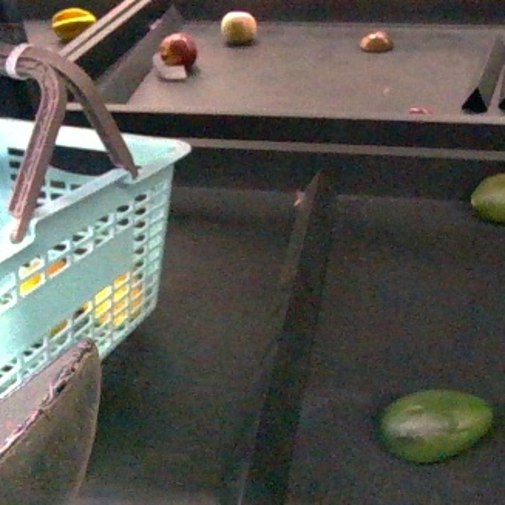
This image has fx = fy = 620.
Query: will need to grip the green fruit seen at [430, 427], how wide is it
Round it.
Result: 6 centimeters.
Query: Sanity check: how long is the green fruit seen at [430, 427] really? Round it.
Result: 10 centimeters.
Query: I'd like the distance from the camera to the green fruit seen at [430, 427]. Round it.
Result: 53 centimeters.
